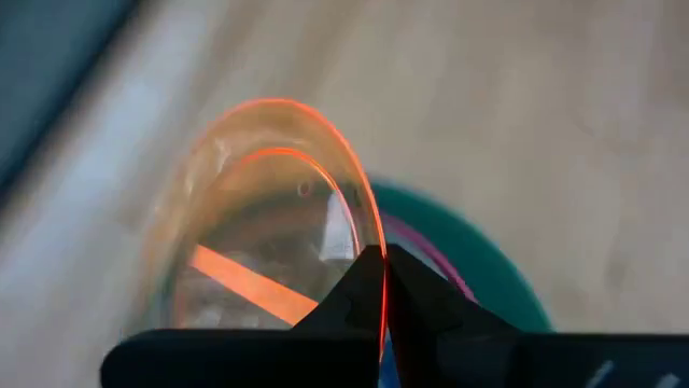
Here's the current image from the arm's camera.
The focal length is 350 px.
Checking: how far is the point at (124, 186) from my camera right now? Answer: 31.4cm, roughly.
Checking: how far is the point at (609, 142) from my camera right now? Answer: 24.6cm, roughly.
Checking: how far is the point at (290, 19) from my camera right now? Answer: 34.8cm, roughly.
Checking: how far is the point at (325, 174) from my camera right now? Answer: 14.1cm, roughly.
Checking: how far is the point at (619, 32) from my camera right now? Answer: 27.4cm, roughly.
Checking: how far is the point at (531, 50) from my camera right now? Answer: 28.3cm, roughly.
